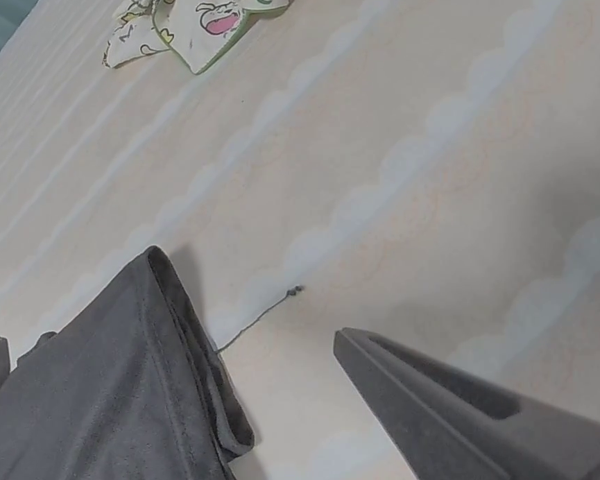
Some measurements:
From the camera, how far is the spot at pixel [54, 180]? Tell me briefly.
The spot at pixel [54, 180] has a depth from the camera of 292 mm.
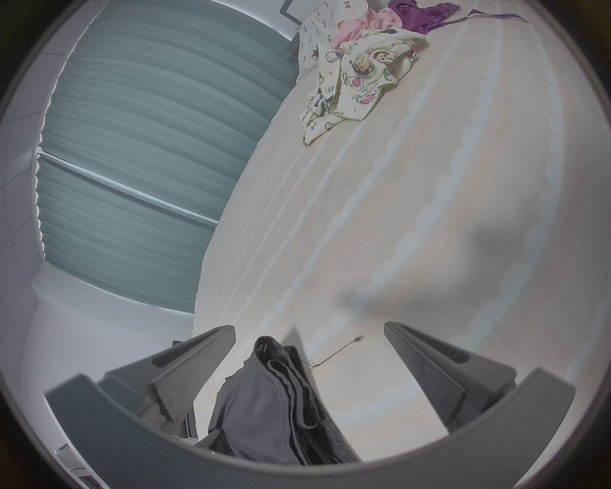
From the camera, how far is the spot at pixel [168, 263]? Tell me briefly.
The spot at pixel [168, 263] has a depth from the camera of 1524 mm.
